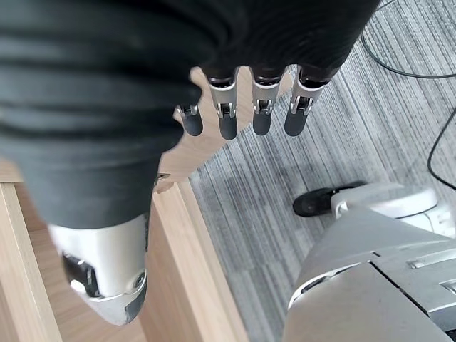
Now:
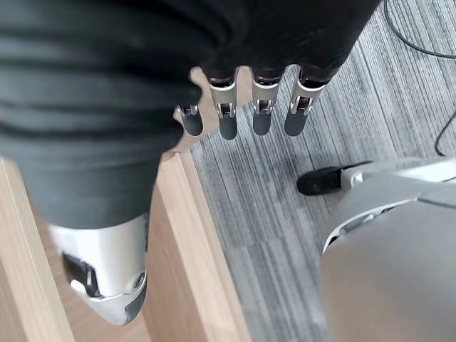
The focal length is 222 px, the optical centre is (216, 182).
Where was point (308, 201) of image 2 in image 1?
[304, 222]
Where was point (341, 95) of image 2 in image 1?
[327, 119]
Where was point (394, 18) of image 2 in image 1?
[371, 45]
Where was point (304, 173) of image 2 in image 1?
[299, 195]
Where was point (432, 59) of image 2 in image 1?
[411, 80]
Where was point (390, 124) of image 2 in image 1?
[377, 144]
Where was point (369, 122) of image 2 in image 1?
[356, 143]
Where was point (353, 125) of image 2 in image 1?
[342, 147]
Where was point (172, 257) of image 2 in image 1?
[175, 285]
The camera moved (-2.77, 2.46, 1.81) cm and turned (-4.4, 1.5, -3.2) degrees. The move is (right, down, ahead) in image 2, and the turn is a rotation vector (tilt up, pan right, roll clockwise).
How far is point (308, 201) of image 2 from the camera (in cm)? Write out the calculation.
Same point in image 1: (304, 222)
Lens distortion: small
Without the rotation = (304, 222) rotated by (4.4, -1.5, 3.2) degrees = (295, 209)
Shift in x = 295 − 308 = -13 px
Pixels from centre = 295 − 216 = 79 px
Depth = (focal length × move right − pixels from centre × move ahead) ÷ shift = (222 × (-2.77) − 79 × 1.81) ÷ (-13) = (-614.94 − 142.99) ÷ (-13) = -757.93 ÷ (-13) = 58.3 cm
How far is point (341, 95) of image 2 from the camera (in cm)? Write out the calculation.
Same point in image 1: (327, 119)
Lens distortion: small
Without the rotation = (327, 119) rotated by (4.4, -1.5, 3.2) degrees = (326, 107)
Shift in x = 326 − 341 = -15 px
Pixels from centre = 326 − 216 = 110 px
Depth = (focal length × move right − pixels from centre × move ahead) ÷ shift = (222 × (-2.77) − 110 × 1.81) ÷ (-15) = (-614.94 − 199.1) ÷ (-15) = -814.04 ÷ (-15) = 54.3 cm
